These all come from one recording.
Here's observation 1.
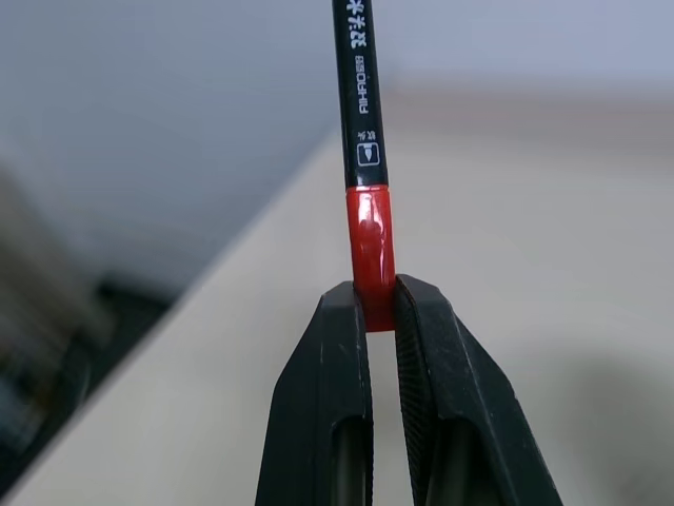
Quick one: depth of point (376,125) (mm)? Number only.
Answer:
103
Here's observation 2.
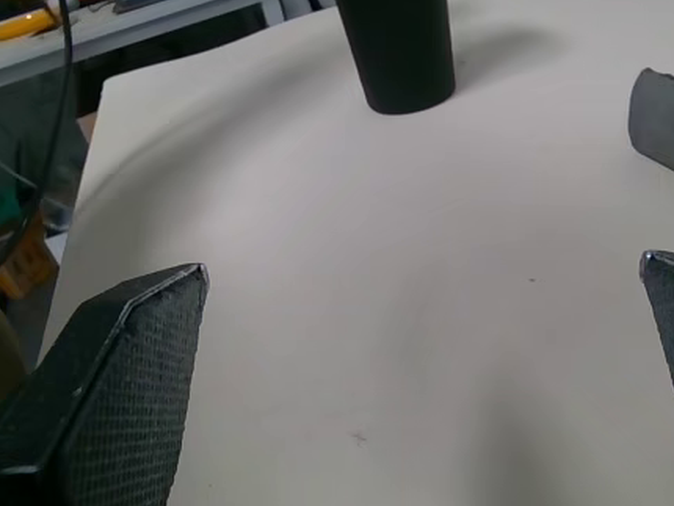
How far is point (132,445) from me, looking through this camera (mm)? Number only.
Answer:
72
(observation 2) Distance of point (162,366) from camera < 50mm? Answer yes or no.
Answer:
no
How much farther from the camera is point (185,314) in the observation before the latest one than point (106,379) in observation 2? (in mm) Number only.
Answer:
227
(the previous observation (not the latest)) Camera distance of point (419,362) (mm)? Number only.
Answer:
68
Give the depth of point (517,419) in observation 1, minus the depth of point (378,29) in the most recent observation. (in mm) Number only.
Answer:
-319
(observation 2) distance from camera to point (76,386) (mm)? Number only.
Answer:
64
